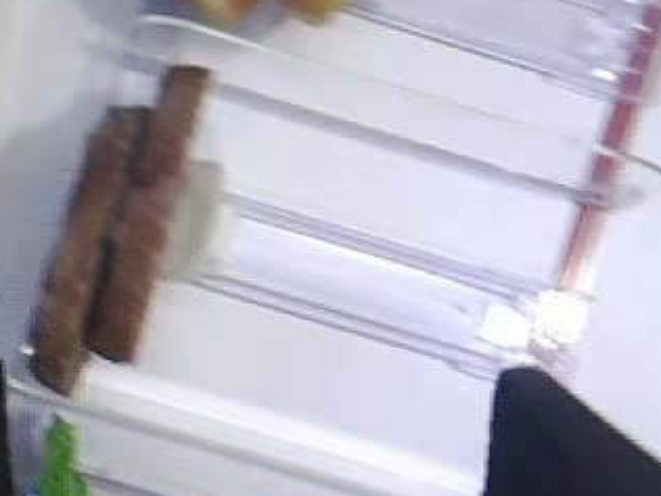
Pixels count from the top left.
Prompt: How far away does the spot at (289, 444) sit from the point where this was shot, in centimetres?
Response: Looks like 35.5 cm.

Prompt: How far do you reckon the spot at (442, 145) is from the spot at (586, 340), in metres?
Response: I get 0.086 m.

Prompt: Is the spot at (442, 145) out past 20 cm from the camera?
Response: yes

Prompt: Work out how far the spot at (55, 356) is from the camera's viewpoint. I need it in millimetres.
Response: Roughly 269 mm from the viewpoint.

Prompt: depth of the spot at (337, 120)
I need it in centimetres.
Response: Maybe 36.3 cm.

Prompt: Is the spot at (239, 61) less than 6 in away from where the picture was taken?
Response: no

